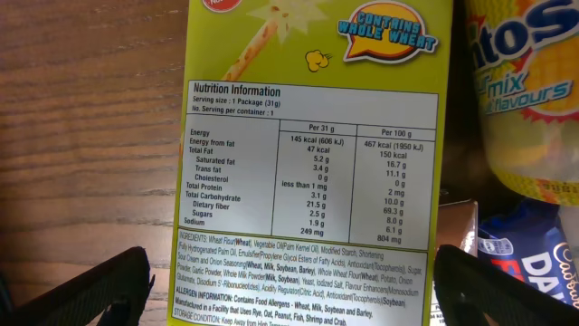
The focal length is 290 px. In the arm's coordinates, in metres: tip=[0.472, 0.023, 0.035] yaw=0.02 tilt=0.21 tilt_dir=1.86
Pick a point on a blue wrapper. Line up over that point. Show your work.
Blue wrapper: pixel (523, 245)
Where the gripper would land: (286, 269)
Offset right in the picture ~ 0.092 m
Offset up in the picture ~ -0.001 m
Picture right, in the arm's axes = (cos(yaw), sin(yaw)) = (cos(0.02), sin(0.02)) = (1.000, 0.020)
Picture up, in the arm's axes = (-sin(yaw), cos(yaw)) = (-0.020, 1.000)
Move = offset right * picture right + offset up * picture up = 0.092 * (1.000, 0.020) + (-0.001) * (-0.020, 1.000) = (0.092, 0.001) m
Target = tip + move = (0.472, 0.023) + (0.092, 0.001) = (0.564, 0.024) m
Length of the move = sqrt(0.092**2 + 0.001**2) = 0.092 m
Lined up before moving (within 0.02 m)? 0.092 >= 0.02, so no
